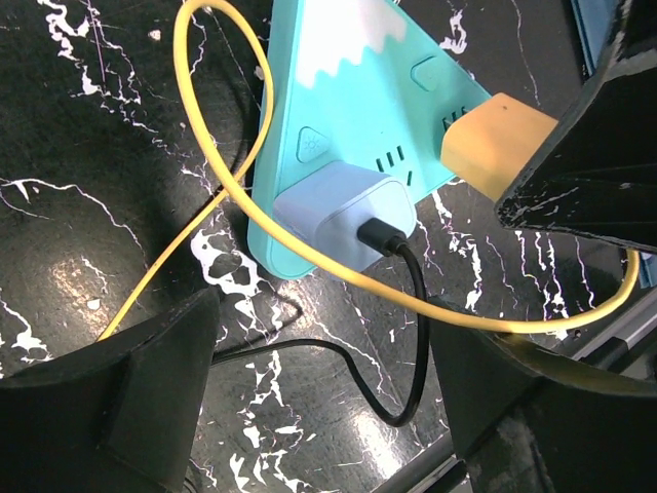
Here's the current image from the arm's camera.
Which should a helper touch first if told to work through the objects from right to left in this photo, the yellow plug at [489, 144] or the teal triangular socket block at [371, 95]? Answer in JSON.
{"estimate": "the yellow plug"}
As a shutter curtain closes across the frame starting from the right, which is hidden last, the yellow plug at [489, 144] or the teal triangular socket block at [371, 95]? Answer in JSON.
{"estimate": "the teal triangular socket block"}
